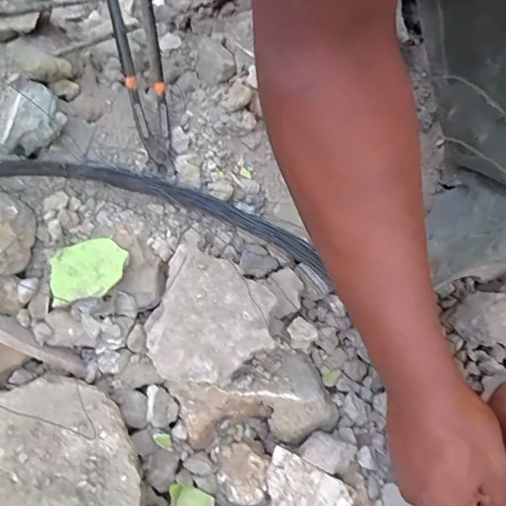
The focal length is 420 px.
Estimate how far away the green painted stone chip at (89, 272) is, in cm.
41.9
